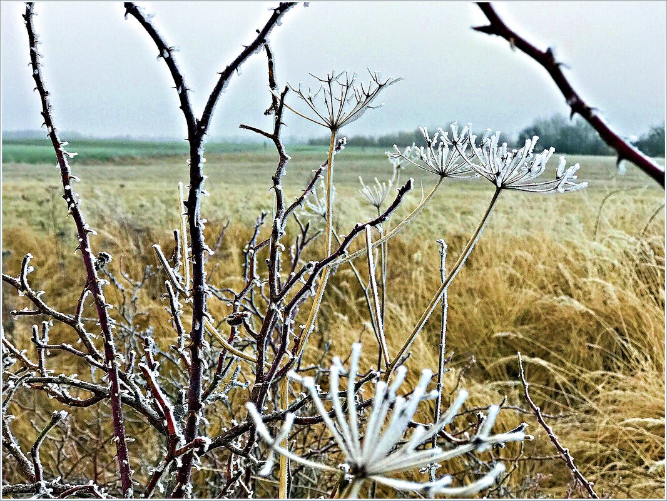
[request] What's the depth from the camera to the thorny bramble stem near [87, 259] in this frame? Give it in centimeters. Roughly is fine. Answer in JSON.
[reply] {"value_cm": 53}
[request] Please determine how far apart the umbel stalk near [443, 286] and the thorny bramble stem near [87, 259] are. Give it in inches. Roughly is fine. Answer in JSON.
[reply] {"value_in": 8}
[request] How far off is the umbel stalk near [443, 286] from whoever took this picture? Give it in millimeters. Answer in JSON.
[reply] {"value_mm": 491}
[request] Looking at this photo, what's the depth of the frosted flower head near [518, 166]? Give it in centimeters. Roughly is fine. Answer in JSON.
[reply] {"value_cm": 51}
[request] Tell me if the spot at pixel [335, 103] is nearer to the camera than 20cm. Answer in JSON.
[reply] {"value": false}
